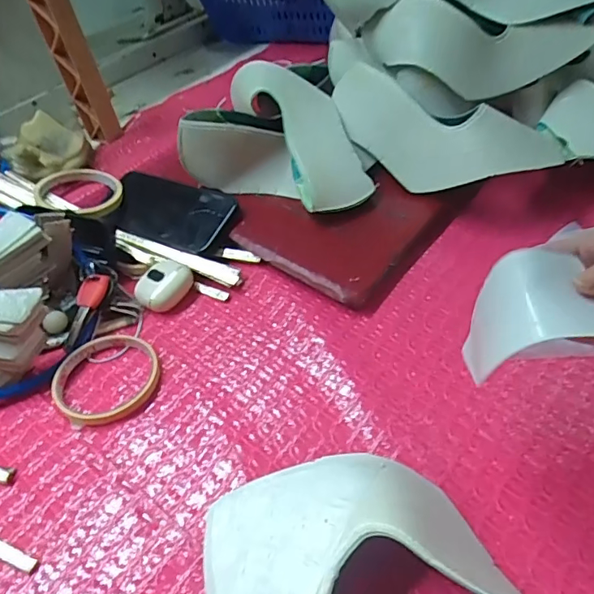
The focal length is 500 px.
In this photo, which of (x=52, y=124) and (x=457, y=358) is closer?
(x=457, y=358)

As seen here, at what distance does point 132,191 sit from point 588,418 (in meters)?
0.491

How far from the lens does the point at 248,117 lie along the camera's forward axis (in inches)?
21.84

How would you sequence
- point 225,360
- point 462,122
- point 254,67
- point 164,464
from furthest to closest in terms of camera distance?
point 254,67, point 462,122, point 225,360, point 164,464

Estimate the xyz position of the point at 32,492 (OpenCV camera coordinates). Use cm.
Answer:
(-19.1, 14.1, 35.7)

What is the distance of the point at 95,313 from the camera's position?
457 mm

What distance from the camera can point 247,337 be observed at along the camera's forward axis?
44.3 centimetres

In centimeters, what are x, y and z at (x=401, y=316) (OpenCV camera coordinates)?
(9.2, 1.8, 43.9)

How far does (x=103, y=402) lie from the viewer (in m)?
0.409

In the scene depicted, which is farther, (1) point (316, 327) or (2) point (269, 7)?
(2) point (269, 7)

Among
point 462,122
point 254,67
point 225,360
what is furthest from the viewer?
point 254,67

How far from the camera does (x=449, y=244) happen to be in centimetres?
49.5

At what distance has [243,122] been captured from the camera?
53.2 centimetres

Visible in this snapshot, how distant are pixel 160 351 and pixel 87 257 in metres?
0.143

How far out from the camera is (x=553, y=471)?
330mm

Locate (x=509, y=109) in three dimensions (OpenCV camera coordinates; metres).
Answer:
(0.225, -0.198, 0.526)

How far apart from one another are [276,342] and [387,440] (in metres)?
0.130

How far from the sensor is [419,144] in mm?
522

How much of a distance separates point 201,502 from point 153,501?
0.034 m

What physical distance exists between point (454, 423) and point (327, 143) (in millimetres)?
328

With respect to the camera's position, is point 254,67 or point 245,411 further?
point 254,67

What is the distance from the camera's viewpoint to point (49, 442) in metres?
0.384

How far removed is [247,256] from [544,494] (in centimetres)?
32.8
